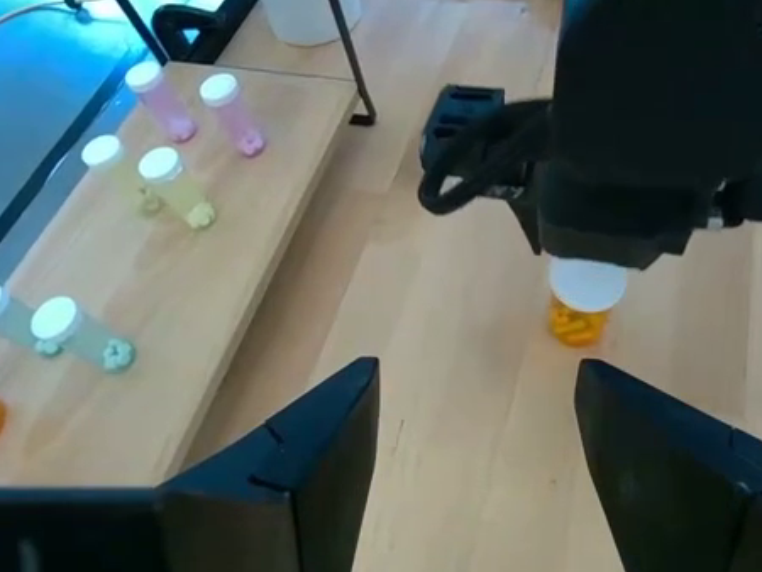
Measured sideways from the fingers, the position of the orange bottle at (x=579, y=322) is 8.5 cm to the right.
The along-axis distance from the fingertips to the orange bottle at (x=579, y=322) works out to 22.6 cm.
